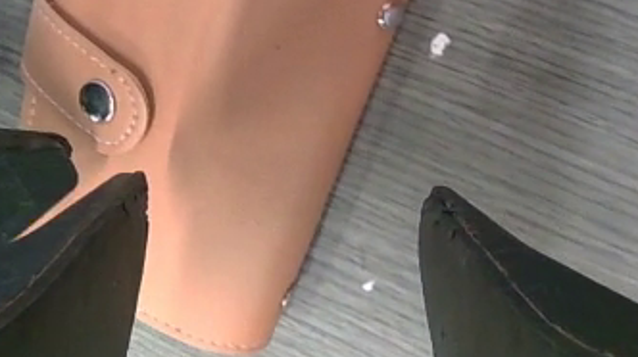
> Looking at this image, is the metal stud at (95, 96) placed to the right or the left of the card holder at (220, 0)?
Left
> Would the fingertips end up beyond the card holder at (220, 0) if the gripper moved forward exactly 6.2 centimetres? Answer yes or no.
Yes
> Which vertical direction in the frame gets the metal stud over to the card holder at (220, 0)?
Up
